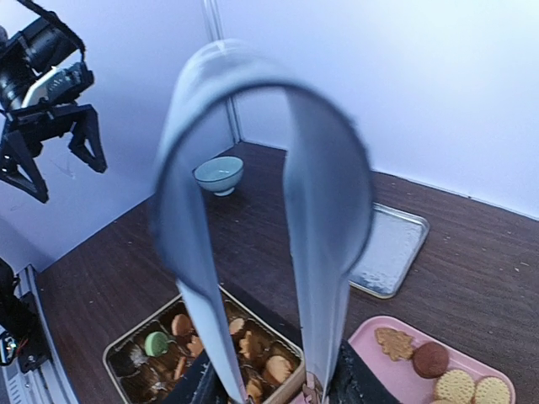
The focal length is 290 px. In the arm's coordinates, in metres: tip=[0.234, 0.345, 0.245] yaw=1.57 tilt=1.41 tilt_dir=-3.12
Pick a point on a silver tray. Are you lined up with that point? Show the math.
Silver tray: pixel (399, 231)
Where the gripper would land if lowered straight down: below the picture
Offset right in the picture ≈ 0.178 m
Offset up in the picture ≈ 0.304 m
Picture right, in the arm's axes = (cos(yaw), sin(yaw)) = (cos(1.57), sin(1.57)) = (0.001, 1.000)
Picture up, in the arm's axes = (-sin(yaw), cos(yaw)) = (-1.000, 0.001)
Move = offset right * picture right + offset up * picture up = 0.178 * (0.001, 1.000) + 0.304 * (-1.000, 0.001) = (-0.304, 0.178) m
New position = tip + move = (0.234, 0.345) + (-0.304, 0.178) = (-0.070, 0.523) m
Distance to move = sqrt((-0.304)^2 + 0.178^2) = 0.352 m
Lined up (within 0.02 m)? 0.352 >= 0.02, so no
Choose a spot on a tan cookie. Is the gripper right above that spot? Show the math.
Tan cookie: pixel (396, 342)
Where the gripper would land if lowered straight down: below the picture
Offset right in the picture ≈ 0.108 m
Offset up in the picture ≈ 0.102 m
Picture right, in the arm's axes = (cos(yaw), sin(yaw)) = (cos(1.57), sin(1.57)) = (0.001, 1.000)
Picture up, in the arm's axes = (-sin(yaw), cos(yaw)) = (-1.000, 0.001)
Move = offset right * picture right + offset up * picture up = 0.108 * (0.001, 1.000) + 0.102 * (-1.000, 0.001) = (-0.102, 0.108) m
New position = tip + move = (0.234, 0.345) + (-0.102, 0.108) = (0.132, 0.453) m
Distance to move = sqrt((-0.102)^2 + 0.108^2) = 0.149 m
Lined up (within 0.02 m)? 0.149 >= 0.02, so no
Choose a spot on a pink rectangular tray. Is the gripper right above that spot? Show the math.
Pink rectangular tray: pixel (410, 389)
Where the gripper would land if lowered straight down: below the picture
Offset right in the picture ≈ 0.113 m
Offset up in the picture ≈ 0.042 m
Picture right, in the arm's axes = (cos(yaw), sin(yaw)) = (cos(1.57), sin(1.57)) = (0.001, 1.000)
Picture up, in the arm's axes = (-sin(yaw), cos(yaw)) = (-1.000, 0.001)
Move = offset right * picture right + offset up * picture up = 0.113 * (0.001, 1.000) + 0.042 * (-1.000, 0.001) = (-0.042, 0.113) m
New position = tip + move = (0.234, 0.345) + (-0.042, 0.113) = (0.192, 0.458) m
Distance to move = sqrt((-0.042)^2 + 0.113^2) = 0.121 m
Lined up (within 0.02 m)? 0.121 >= 0.02, so no
